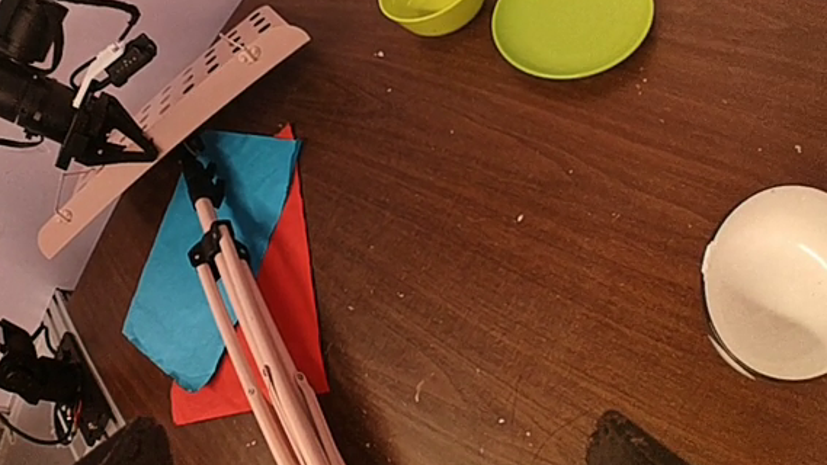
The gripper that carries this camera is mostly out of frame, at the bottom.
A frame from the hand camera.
Prompt: To center the gripper's aim on the green plate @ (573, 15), which vertical direction in the camera picture? Answer in a sentence.
Response: It has to go up to point at the green plate.

Prompt: How far is the green plate laterally from where the fingertips are? I need it in centimetres. Tell me briefly.
Response: Approximately 18.3 cm to the right.

Prompt: Please report the distance between the lens and the green plate. I need it in centimetres. Tell me briefly.
Response: Estimated at 40.5 cm.

